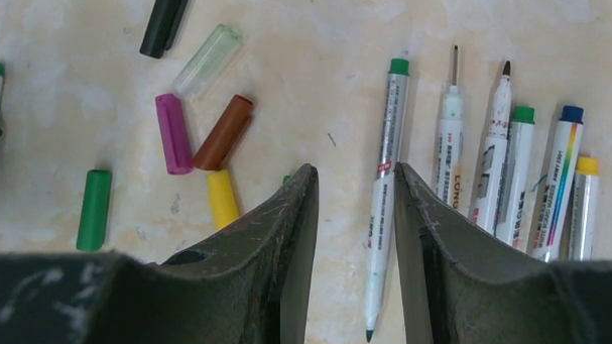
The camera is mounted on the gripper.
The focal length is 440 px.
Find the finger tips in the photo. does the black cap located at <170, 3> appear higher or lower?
The black cap located at <170, 3> is higher in the photo.
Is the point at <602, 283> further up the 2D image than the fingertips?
No.
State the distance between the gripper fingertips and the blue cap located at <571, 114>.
The fingertips are 10.8 centimetres from the blue cap located at <571, 114>.
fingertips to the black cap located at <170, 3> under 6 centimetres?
No
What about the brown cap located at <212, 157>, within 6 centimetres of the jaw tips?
No
